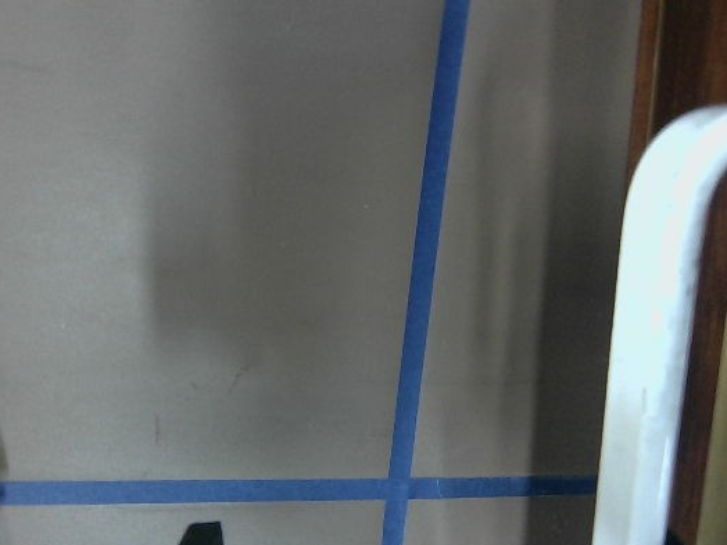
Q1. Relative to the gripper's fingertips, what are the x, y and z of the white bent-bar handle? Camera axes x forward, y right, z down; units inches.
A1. (-0.7, 2.3, -3.4)

